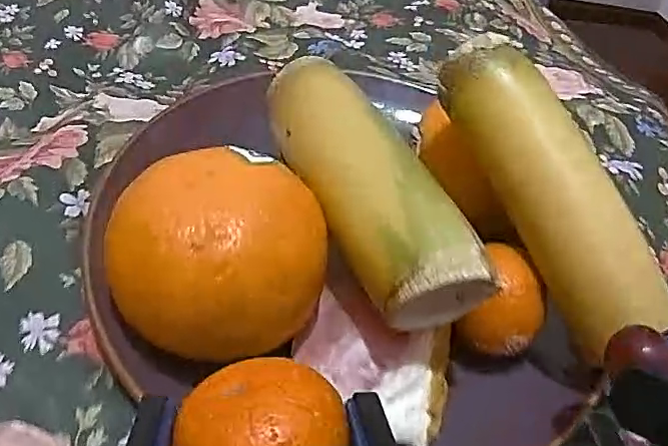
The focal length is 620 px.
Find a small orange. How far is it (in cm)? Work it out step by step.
Pixel: (259, 439)
Endpoints: (174, 441), (349, 441)
Apparent span = 349 - 174 = 175 px
Actual span ≈ 3.2 cm
Depth = focal length · actual span / apparent span = 620 · 3.2 / 175 = 11.3 cm
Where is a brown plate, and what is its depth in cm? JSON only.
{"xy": [514, 442], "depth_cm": 17.2}
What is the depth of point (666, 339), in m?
0.14
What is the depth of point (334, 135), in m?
0.19
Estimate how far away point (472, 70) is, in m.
0.18
